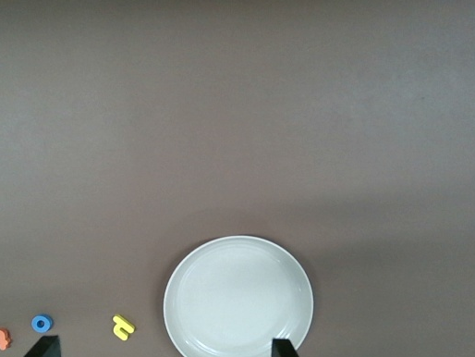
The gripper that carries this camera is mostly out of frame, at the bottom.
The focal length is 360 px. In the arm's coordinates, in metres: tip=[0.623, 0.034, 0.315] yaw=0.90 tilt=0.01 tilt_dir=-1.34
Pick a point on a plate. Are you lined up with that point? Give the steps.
Plate: pixel (238, 293)
Where the gripper would land: (184, 230)
Offset right in the image ≈ 0.074 m
Offset up in the image ≈ -0.088 m
Image right, in the arm's axes = (cos(yaw), sin(yaw)) = (cos(0.90), sin(0.90)) = (0.622, 0.783)
Image up, in the arm's axes = (-sin(yaw), cos(yaw)) = (-0.783, 0.622)
Move = offset right × image right + offset up × image up = 0.074 × (0.622, 0.783) + (-0.088) × (-0.783, 0.622) = (0.115, 0.003) m
Goal = tip + move = (0.623, 0.034) + (0.115, 0.003) = (0.738, 0.037) m
Distance to move = √(0.115² + 0.003²) = 0.115 m
Lined up (within 0.02 m)? 0.115 ≥ 0.02, so no
